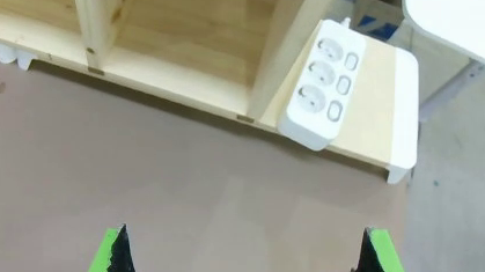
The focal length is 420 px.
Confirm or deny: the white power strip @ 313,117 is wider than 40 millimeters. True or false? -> true
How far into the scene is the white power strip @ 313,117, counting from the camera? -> roughly 485 millimeters
